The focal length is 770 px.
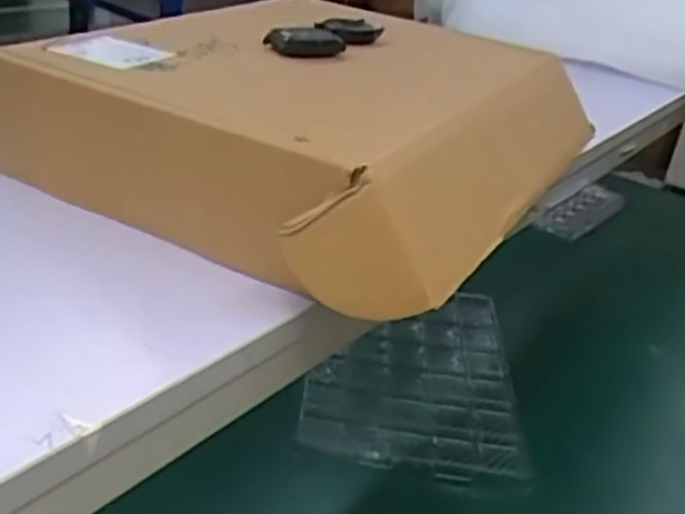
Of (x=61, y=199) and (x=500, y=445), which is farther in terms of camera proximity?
(x=500, y=445)

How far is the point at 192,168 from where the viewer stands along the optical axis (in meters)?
0.42

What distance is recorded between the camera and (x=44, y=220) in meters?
0.47

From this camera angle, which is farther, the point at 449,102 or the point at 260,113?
the point at 449,102

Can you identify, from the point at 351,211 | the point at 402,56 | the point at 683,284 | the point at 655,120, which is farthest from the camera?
the point at 683,284

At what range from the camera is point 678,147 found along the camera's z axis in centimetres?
183.1

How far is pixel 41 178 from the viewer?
1.609 feet

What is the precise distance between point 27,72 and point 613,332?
1333mm

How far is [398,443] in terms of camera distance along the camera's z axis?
1009 millimetres

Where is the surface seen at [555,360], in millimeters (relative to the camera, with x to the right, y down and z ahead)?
(396, 192, 1454)

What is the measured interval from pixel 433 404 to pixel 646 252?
88.7cm

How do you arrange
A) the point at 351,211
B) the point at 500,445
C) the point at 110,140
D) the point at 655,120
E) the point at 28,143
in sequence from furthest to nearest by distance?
1. the point at 500,445
2. the point at 655,120
3. the point at 28,143
4. the point at 110,140
5. the point at 351,211

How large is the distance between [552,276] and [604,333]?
147mm

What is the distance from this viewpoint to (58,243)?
0.47 metres

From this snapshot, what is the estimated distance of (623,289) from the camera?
65.99 inches

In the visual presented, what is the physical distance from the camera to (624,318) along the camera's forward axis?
1.61 metres

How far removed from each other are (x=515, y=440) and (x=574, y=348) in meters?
0.48

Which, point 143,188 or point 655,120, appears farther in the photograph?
point 655,120

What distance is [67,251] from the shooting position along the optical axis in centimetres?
46.9

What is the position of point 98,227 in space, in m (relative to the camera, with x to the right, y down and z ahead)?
(-0.149, -0.018, 0.469)

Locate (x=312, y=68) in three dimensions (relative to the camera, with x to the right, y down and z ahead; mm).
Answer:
(-22, -137, 561)

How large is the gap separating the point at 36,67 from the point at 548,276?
126.0 centimetres

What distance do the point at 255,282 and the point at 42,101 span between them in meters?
0.17
